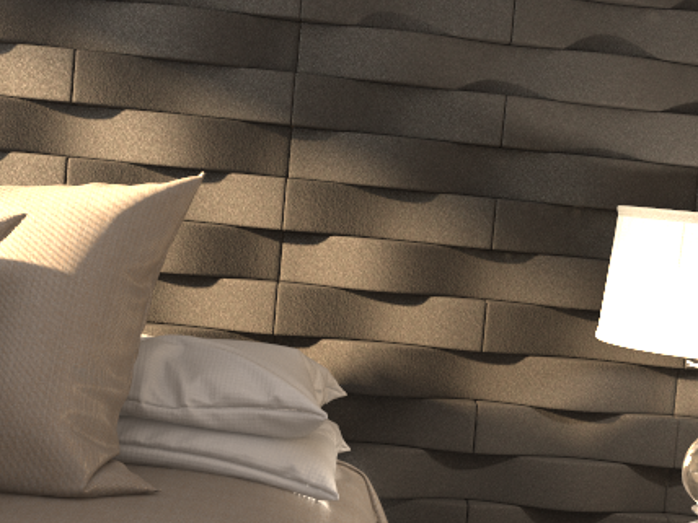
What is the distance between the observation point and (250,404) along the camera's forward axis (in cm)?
232

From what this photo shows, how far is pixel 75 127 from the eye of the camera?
2.79m

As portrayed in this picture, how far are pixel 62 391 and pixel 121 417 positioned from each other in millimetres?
296

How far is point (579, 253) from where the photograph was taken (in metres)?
2.79

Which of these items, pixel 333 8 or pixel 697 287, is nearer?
pixel 697 287

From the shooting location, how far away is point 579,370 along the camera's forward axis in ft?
9.04

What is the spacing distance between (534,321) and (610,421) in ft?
0.83

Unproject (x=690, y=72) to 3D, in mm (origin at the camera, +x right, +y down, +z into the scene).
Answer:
(669, -372, 2767)

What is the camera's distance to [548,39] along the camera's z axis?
2.74 meters

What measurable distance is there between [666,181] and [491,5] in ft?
1.58

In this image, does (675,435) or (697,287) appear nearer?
(697,287)

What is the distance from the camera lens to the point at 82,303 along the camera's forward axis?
213cm

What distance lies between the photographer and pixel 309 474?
2308mm

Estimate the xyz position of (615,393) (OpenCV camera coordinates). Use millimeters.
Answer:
(522, 259, 2771)

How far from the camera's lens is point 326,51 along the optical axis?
2.77m

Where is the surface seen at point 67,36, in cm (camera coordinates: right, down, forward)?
(-52, -42, 278)

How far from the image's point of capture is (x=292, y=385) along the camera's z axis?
7.69ft

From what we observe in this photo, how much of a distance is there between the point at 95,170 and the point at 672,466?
48.9 inches

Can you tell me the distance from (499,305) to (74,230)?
912 millimetres

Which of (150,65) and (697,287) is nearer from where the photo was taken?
(697,287)

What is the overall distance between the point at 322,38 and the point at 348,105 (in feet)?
0.45
